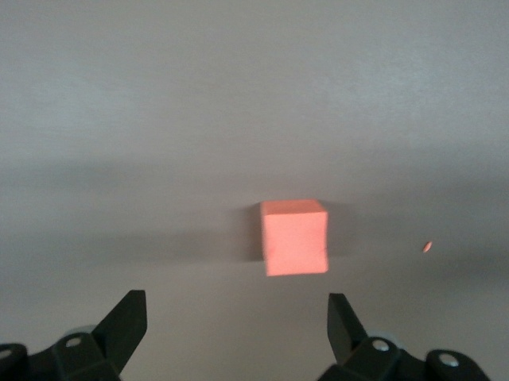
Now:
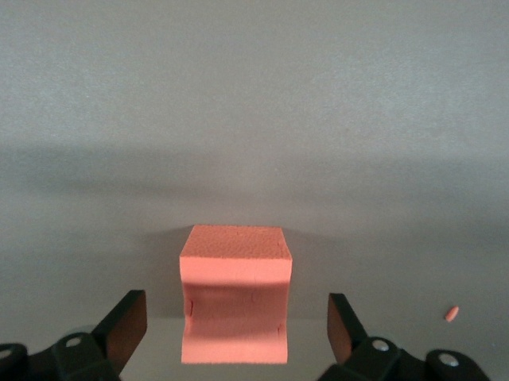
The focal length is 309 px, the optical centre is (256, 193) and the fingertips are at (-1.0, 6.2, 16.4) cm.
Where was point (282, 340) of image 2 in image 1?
[323, 259]
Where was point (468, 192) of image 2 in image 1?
[433, 167]
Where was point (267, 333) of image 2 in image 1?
[314, 256]
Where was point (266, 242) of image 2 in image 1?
[308, 206]
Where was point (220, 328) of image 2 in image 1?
[287, 255]
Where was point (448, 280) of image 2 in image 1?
[424, 225]
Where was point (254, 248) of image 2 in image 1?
[302, 209]
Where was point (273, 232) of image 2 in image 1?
[311, 201]
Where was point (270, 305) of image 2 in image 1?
[314, 240]
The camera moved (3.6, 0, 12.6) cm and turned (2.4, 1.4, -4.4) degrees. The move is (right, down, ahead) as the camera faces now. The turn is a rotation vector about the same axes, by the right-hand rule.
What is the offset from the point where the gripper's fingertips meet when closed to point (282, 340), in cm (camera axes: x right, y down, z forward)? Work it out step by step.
Match in image 1: (323, 259)
Lens distortion: small
Corrected for the turn = (323, 259) rotated by (-2.4, -1.4, 4.4) degrees = (310, 277)
Shift in y = 277 − 340 = -63 px
Pixels from centre = 277 − 193 = 84 px
Depth = (focal length × move down − pixels from centre × move ahead) ÷ shift = (309 × 0 − 84 × 12.6) ÷ (-63) = (0 − 1058.4) ÷ (-63) = -1058.4 ÷ (-63) = 16.8 cm
Right of the camera = (x − centre x) × depth ÷ focal length = (282 − 256) × 16.8 ÷ 309 = 1.4 cm
Down from the camera = (y − centre y) × depth ÷ focal length = (340 − 193) × 16.8 ÷ 309 = 8.0 cm
From the fingertips = (right, down, depth) − fingertips = (1.4, 8.0, 16.8) − (-1.0, 6.2, 16.4) = (2.4, 1.8, 0.4) cm
Would closing now pinch that exact spot? no
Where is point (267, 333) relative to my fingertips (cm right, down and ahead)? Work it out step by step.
Match in image 1: (314, 256)
Lens distortion: small
Corrected for the turn = (314, 256) rotated by (-2.4, -1.4, 4.4) degrees = (301, 273)
Shift in y = 273 − 333 = -60 px
Pixels from centre = 273 − 193 = 80 px
Depth = (focal length × move down − pixels from centre × move ahead) ÷ shift = (309 × 0 − 80 × 12.6) ÷ (-60) = (0 − 1008) ÷ (-60) = -1008 ÷ (-60) = 16.8 cm
Right of the camera = (x − centre x) × depth ÷ focal length = (267 − 256) × 16.8 ÷ 309 = 0.6 cm
Down from the camera = (y − centre y) × depth ÷ focal length = (333 − 193) × 16.8 ÷ 309 = 7.6 cm
From the fingertips = (right, down, depth) − fingertips = (0.6, 7.6, 16.8) − (-1.0, 6.2, 16.4) = (1.6, 1.4, 0.4) cm
Would closing now pinch that exact spot? maybe
